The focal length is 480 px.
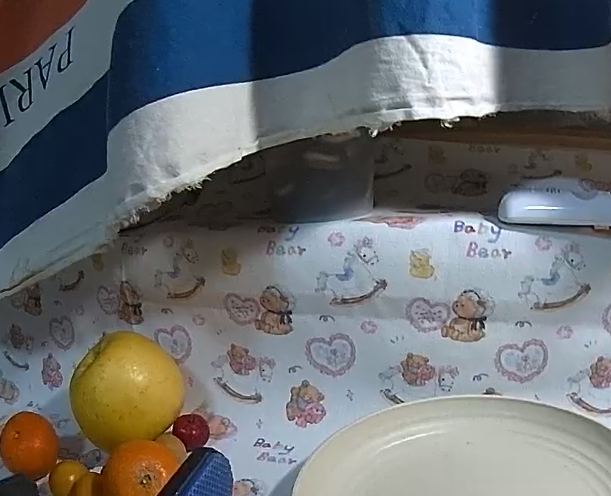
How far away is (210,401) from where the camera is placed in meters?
0.354

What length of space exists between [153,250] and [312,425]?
177 millimetres

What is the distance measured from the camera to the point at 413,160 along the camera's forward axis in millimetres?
403

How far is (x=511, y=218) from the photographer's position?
270mm

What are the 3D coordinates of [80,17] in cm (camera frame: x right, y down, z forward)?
(-17.8, -17.3, 29.7)

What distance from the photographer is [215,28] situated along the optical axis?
0.243m

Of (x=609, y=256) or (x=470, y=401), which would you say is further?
(x=470, y=401)

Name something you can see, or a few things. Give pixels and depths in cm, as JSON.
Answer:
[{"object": "apple", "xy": [126, 389], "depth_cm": 27.8}]

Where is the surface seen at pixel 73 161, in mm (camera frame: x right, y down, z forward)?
(-165, -63, 300)

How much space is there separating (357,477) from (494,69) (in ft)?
0.844

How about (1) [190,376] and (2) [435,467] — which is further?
(1) [190,376]

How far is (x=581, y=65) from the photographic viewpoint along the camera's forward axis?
0.277m

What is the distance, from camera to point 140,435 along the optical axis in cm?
28.1

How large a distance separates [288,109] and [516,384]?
0.768ft

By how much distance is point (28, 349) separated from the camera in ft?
1.358

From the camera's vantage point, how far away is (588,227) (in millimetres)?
256

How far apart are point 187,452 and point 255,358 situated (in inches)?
3.40
